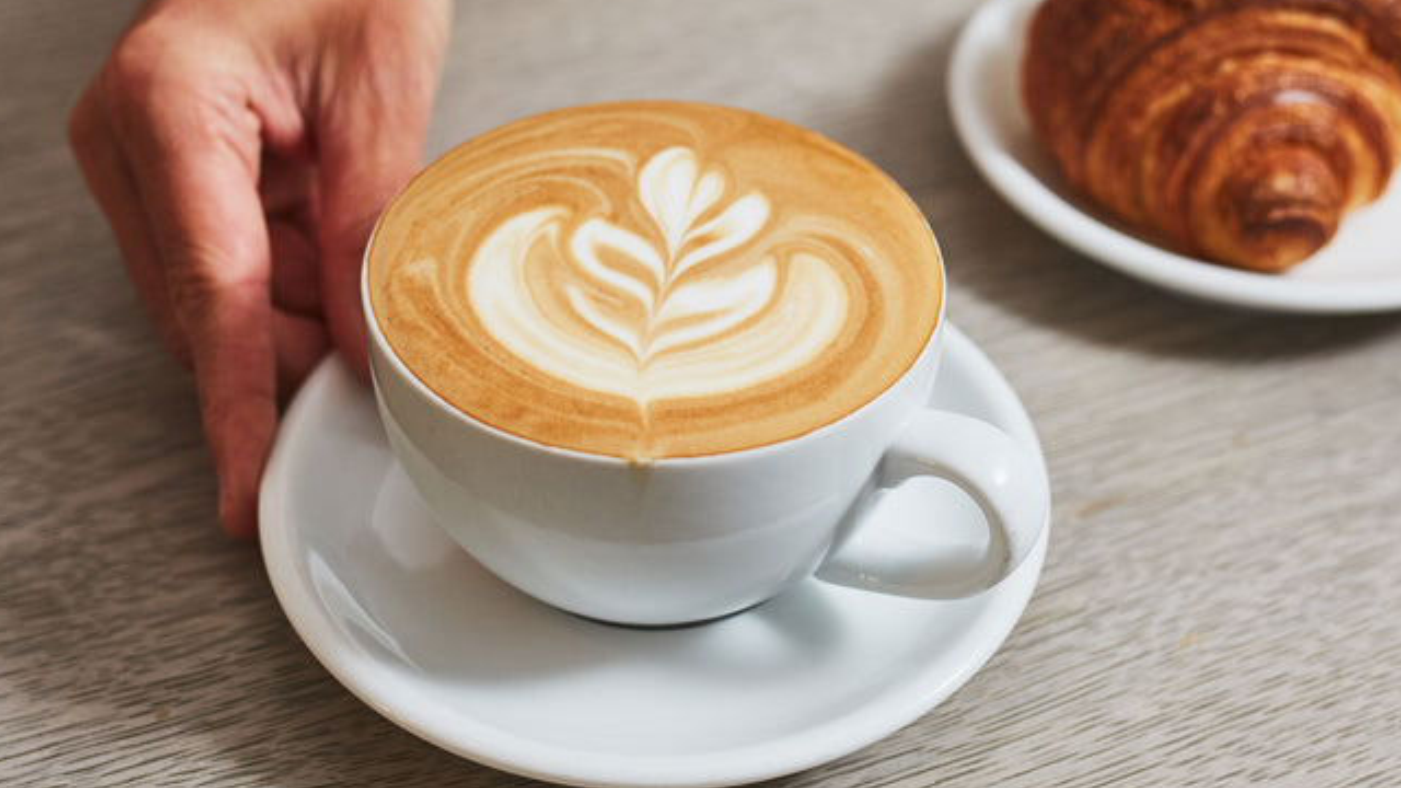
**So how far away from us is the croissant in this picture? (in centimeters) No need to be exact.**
50

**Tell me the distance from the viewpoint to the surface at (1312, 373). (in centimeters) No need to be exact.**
49

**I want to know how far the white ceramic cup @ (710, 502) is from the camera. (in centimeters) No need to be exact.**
36

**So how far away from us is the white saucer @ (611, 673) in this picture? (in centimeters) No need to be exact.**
39

